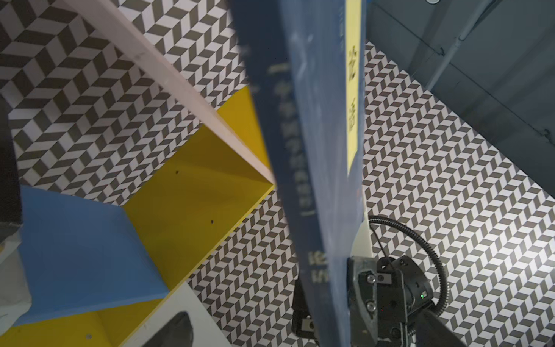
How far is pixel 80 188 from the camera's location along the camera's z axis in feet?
1.730

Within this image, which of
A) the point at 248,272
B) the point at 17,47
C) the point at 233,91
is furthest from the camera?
the point at 248,272

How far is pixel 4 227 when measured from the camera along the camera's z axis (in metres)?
0.191

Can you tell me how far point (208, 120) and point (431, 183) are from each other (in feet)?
2.306

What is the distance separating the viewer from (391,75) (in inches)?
31.51

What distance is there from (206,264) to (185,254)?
37.0 centimetres

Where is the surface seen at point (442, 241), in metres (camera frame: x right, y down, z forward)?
(0.459, 0.175, 0.694)

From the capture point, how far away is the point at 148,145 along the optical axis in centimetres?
58.8

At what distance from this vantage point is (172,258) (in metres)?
0.460

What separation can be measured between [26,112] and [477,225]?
995 mm

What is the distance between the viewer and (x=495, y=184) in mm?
695

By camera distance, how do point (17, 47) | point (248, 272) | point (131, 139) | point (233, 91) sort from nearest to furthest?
point (17, 47) → point (131, 139) → point (233, 91) → point (248, 272)

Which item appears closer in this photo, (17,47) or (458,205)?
(17,47)

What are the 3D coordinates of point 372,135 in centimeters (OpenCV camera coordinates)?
(29.8, -11.2, 77.7)

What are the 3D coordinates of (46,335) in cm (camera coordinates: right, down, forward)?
(-34.7, 22.7, 39.8)

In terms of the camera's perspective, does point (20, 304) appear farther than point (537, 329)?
No

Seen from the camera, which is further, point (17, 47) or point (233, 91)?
point (233, 91)

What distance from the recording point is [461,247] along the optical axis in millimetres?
683

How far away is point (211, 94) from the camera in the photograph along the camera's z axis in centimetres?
59.4

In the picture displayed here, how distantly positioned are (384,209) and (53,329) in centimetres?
74.8

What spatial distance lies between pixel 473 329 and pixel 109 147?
0.956 m

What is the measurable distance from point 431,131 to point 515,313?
0.495 m

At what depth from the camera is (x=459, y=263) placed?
2.222 feet
